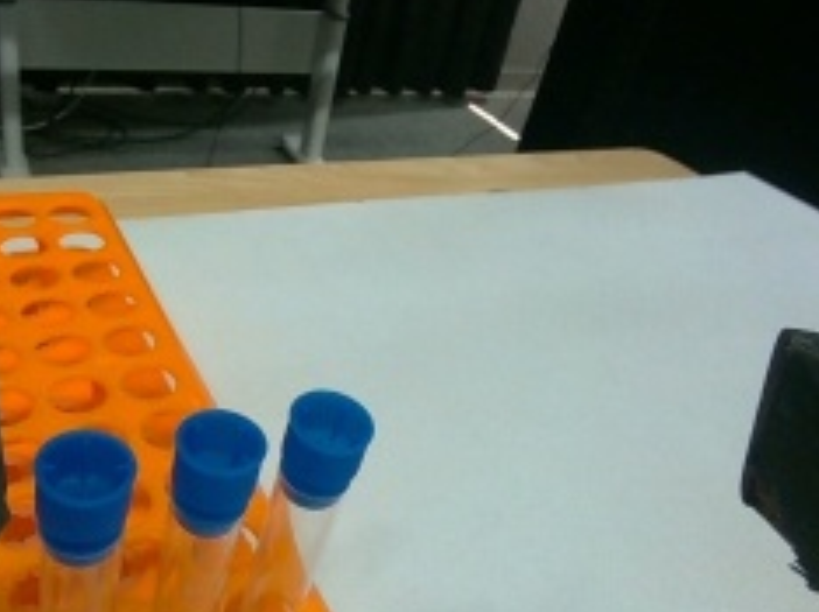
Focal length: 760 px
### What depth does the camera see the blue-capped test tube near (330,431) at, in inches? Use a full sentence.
The z-distance from the camera to the blue-capped test tube near (330,431) is 5.8 in.

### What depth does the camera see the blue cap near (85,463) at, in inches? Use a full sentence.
The z-distance from the camera to the blue cap near (85,463) is 5.0 in.

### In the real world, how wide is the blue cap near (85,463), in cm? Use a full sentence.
From the image, the width of the blue cap near (85,463) is estimated at 1.4 cm.

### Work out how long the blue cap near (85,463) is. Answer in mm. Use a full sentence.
In real life, the blue cap near (85,463) is about 22 mm long.

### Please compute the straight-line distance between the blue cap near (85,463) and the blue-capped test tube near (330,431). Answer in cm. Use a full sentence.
The blue-capped test tube near (330,431) lies at a distance from the blue cap near (85,463) of about 4.7 cm.

